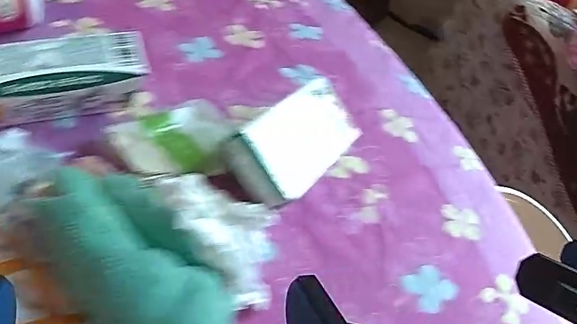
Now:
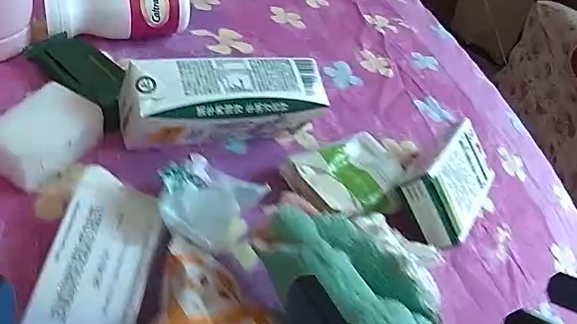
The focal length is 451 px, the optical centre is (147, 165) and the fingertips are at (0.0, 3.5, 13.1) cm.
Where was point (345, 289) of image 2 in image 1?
[100, 240]
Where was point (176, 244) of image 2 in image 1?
out of view
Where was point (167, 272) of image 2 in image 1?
out of view
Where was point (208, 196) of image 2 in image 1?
[3, 163]
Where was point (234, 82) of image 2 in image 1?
[44, 60]
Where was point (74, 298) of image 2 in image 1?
out of view
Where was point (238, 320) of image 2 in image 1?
[12, 271]
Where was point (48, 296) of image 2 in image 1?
out of view
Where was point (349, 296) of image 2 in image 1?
[103, 246]
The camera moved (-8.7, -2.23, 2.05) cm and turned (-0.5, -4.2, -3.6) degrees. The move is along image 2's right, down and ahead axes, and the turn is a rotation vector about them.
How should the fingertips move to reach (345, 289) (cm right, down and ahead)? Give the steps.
Match in image 1: (100, 240)
Lens distortion: too large to triangulate
Depth ≈ 16.2 cm
Right of the camera ≈ 7.9 cm
Down from the camera ≈ 4.9 cm
From the fingertips = (right, down, depth) - fingertips = (7.9, 4.9, 16.2) - (0.0, 3.5, 13.1) = (7.9, 1.4, 3.1) cm
Would the fingertips close on that exact spot? no
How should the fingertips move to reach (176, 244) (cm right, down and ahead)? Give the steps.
Match in image 1: out of view, so can't triangulate
Depth ≈ 19.8 cm
Right of the camera = (x - centre x) · depth / focal length = (176 - 147) · 19.8 / 451 = 1.3 cm
Down from the camera = (y - centre y) · depth / focal length = (244 - 165) · 19.8 / 451 = 3.5 cm
From the fingertips = (right, down, depth) - fingertips = (1.3, 3.5, 19.8) - (0.0, 3.5, 13.1) = (1.3, 0.0, 6.7) cm
Would the fingertips close on that exact spot? no
